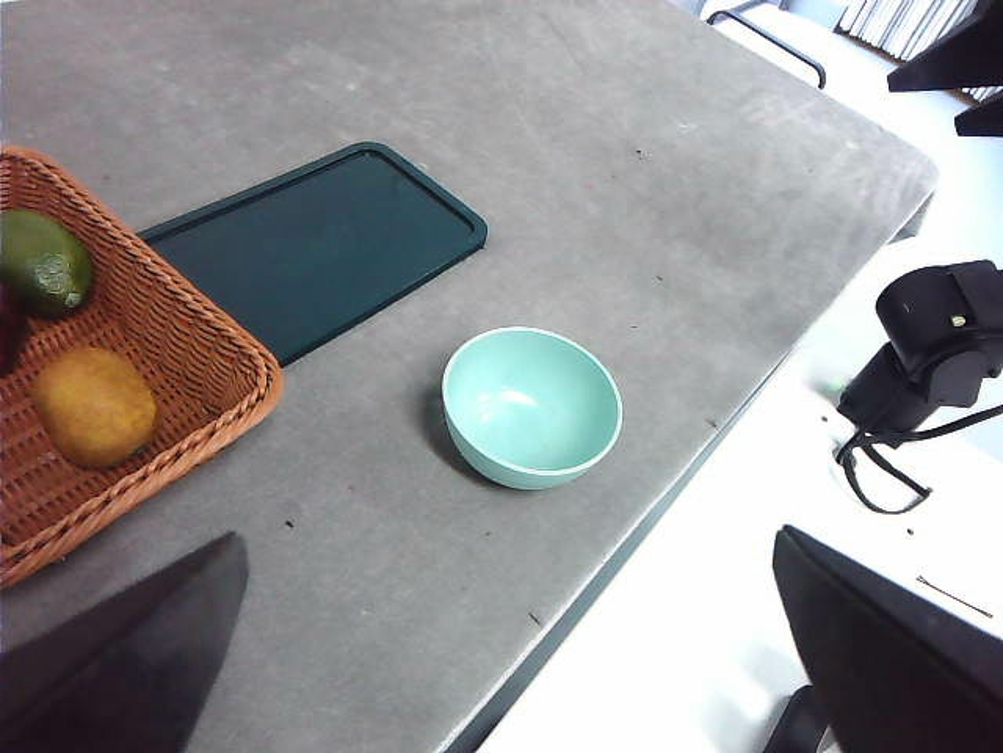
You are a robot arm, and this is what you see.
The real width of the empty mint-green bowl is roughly 0.118 m.
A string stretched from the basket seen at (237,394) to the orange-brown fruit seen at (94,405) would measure 0.074 m.
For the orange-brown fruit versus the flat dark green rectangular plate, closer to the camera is the orange-brown fruit.
